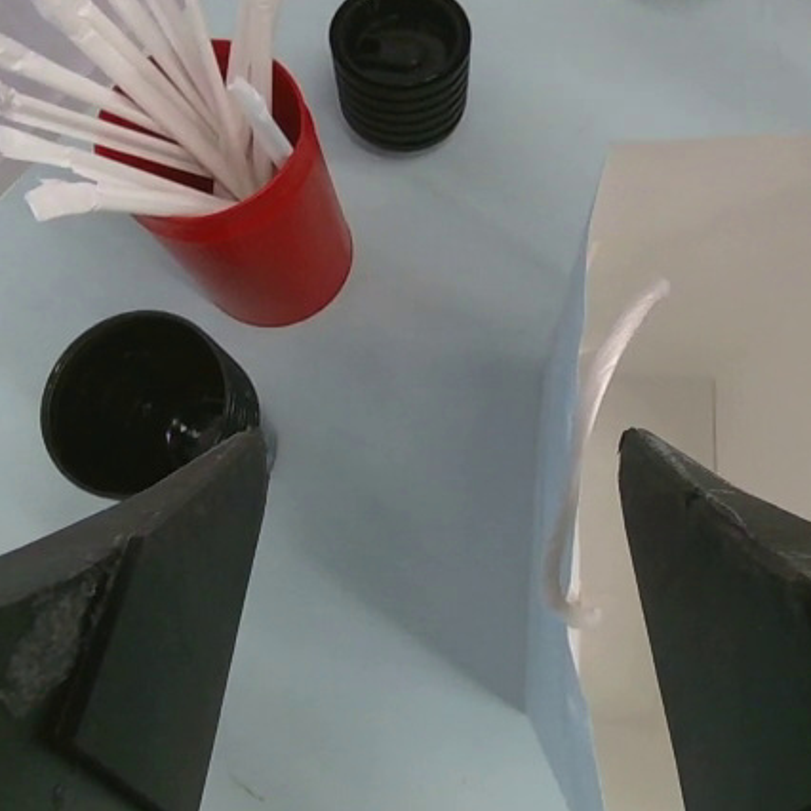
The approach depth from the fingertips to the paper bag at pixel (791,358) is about two hundred twenty-six millimetres.
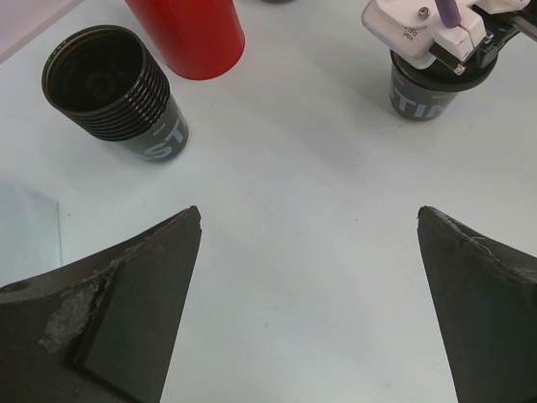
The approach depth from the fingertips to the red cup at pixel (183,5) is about two hundred seventy-four millimetres.
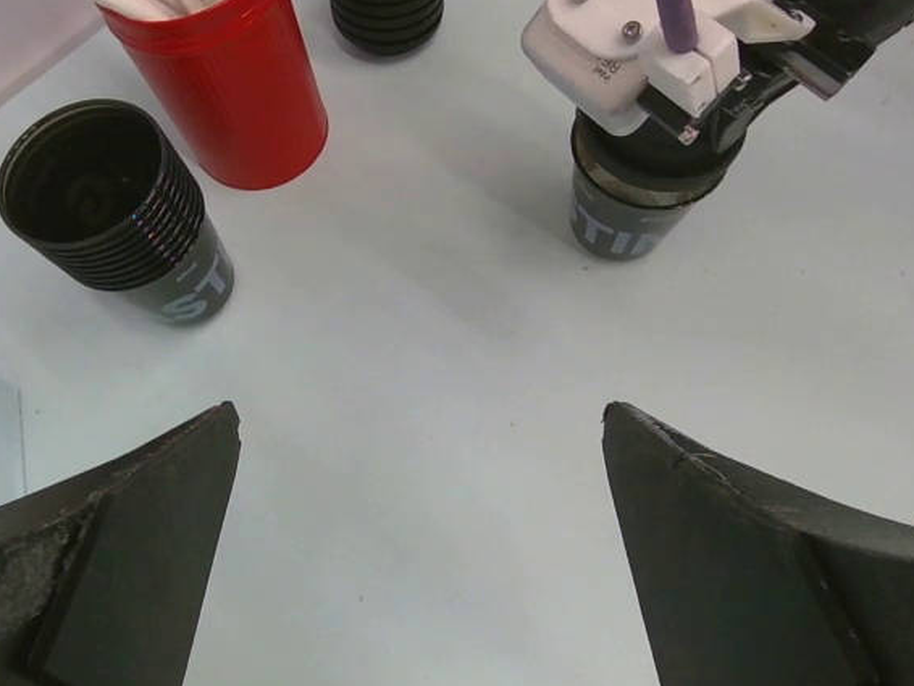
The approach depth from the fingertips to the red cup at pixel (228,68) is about two hundred seventy-seven millimetres.
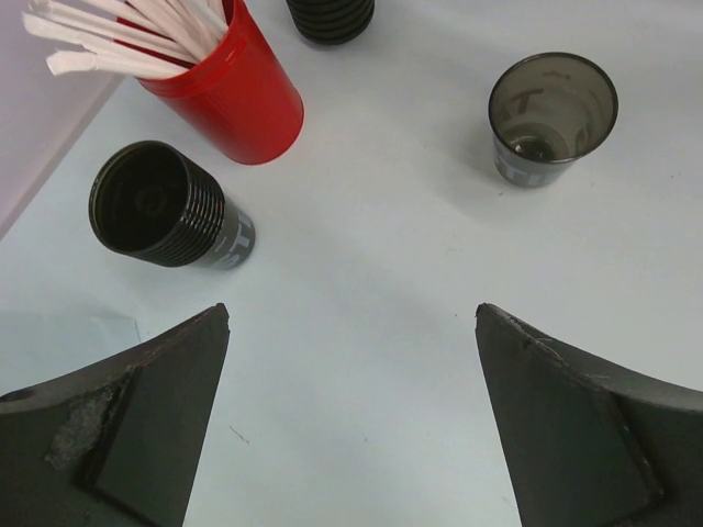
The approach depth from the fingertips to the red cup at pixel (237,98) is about two hundred fifty-three millimetres.
